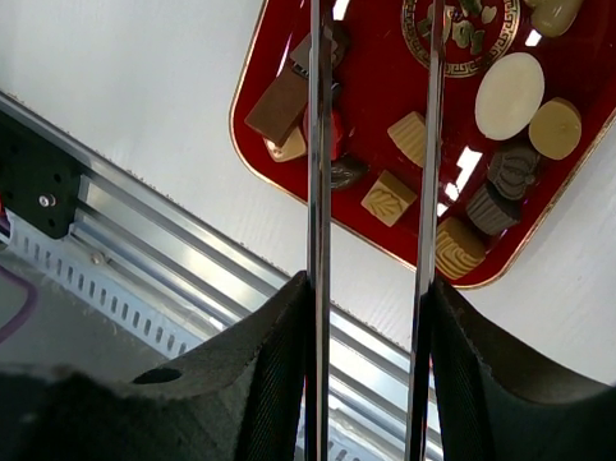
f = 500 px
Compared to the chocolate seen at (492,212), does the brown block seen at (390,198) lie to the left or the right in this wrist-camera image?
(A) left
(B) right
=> A
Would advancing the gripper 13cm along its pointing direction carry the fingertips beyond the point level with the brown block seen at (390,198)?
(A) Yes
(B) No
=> A
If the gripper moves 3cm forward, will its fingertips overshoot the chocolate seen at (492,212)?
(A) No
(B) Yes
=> A
